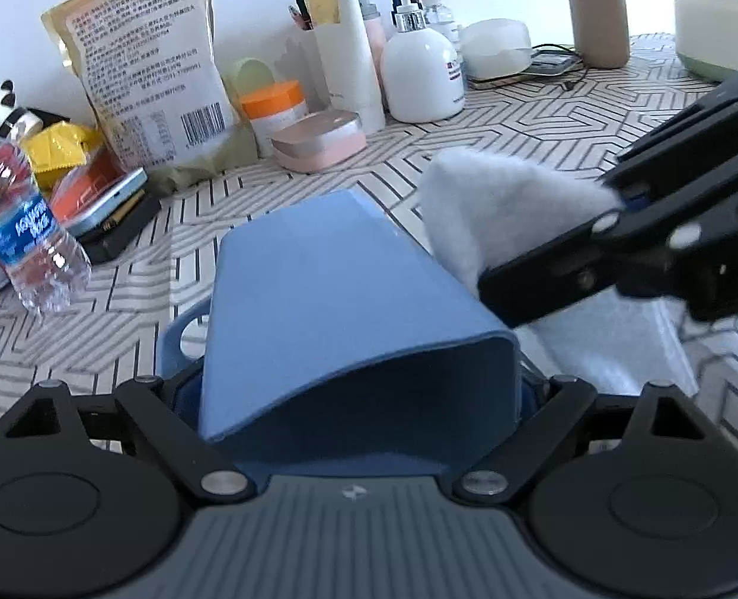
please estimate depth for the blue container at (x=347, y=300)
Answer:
9.5cm
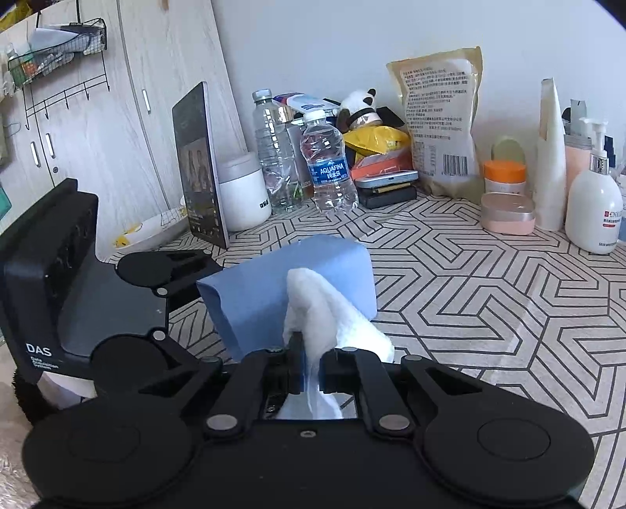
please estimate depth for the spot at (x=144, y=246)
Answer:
50.3cm
